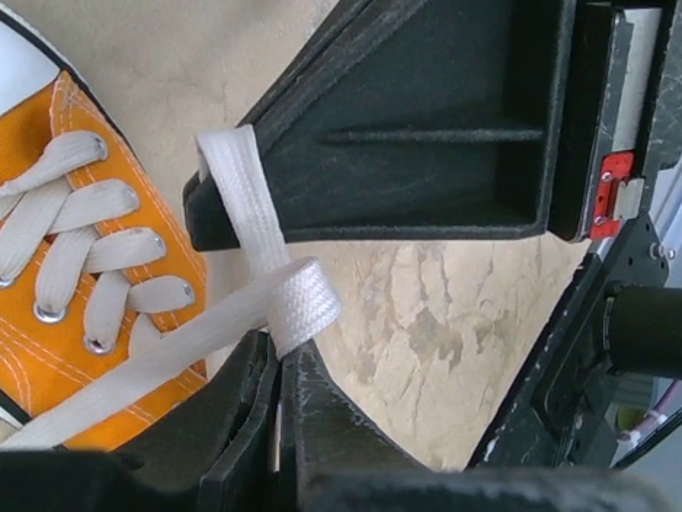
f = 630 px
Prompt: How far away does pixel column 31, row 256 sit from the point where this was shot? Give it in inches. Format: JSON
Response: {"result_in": 6.6}

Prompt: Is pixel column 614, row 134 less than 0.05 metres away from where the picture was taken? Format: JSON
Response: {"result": false}

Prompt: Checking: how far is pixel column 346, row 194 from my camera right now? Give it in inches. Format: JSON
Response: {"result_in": 5.6}

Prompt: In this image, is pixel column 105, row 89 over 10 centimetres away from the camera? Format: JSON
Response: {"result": true}

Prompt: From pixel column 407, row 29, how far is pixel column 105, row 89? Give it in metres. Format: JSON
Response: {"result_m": 0.141}

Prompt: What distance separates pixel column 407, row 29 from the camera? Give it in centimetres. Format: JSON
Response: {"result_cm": 13.0}

